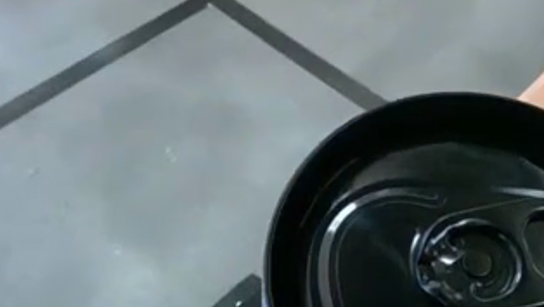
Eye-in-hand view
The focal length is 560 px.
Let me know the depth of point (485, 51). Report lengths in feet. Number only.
4.7
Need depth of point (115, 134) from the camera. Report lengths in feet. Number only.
4.5
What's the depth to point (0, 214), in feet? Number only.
4.1
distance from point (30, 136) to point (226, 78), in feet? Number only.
1.5
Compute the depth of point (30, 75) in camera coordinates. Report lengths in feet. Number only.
4.9
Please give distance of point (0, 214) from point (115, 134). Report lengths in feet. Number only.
0.9
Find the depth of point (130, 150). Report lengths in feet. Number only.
4.4
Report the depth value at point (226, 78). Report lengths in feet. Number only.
4.8
